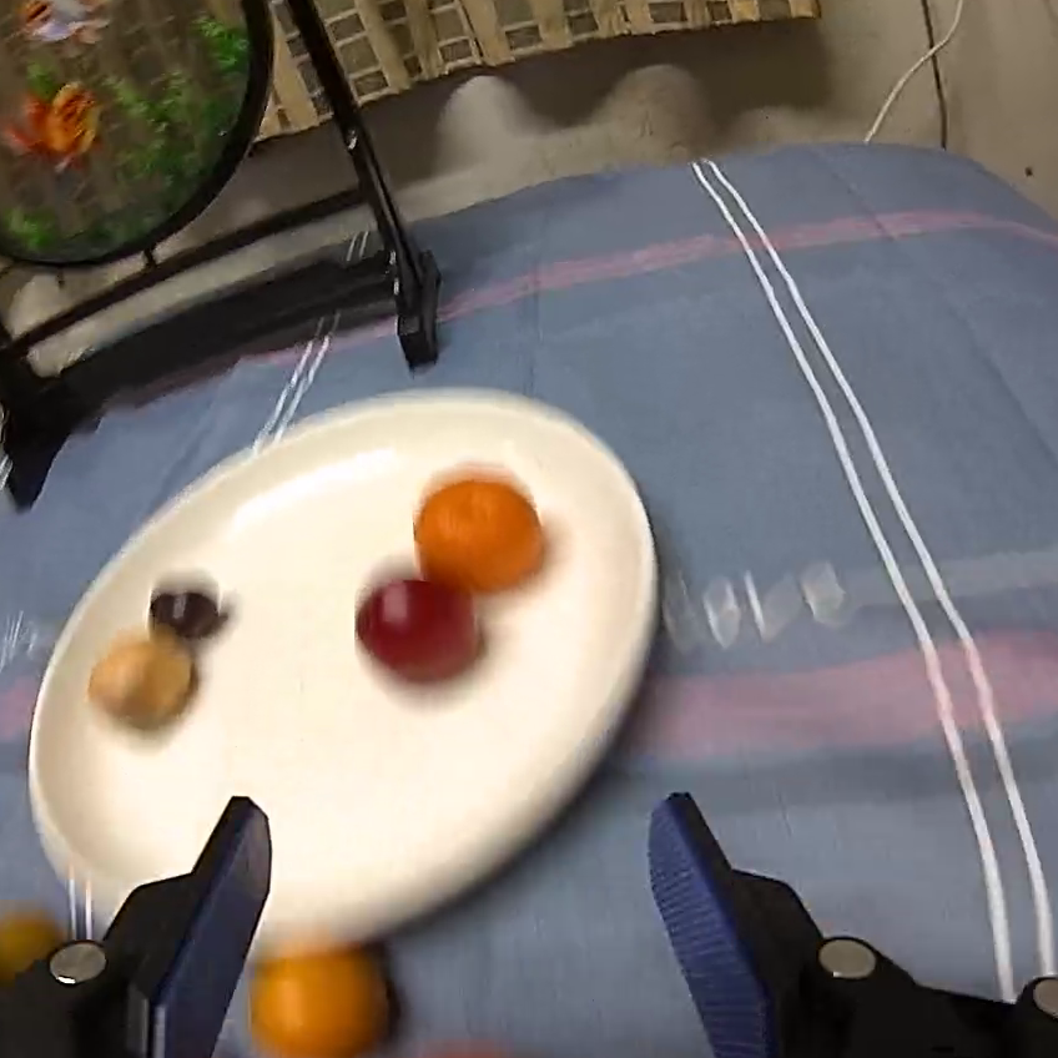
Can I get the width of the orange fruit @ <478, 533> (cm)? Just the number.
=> 4.6
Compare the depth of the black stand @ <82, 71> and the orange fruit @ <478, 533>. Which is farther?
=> black stand
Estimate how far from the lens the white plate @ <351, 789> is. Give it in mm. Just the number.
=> 251
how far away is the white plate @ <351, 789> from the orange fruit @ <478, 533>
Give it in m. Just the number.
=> 0.098
